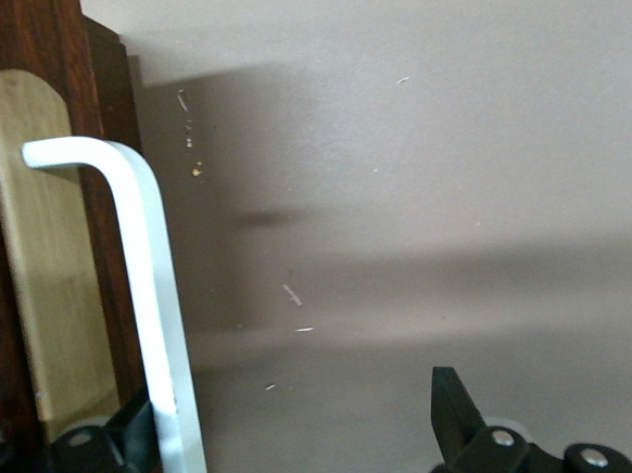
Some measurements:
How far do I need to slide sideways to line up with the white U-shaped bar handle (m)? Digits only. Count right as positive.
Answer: -0.047
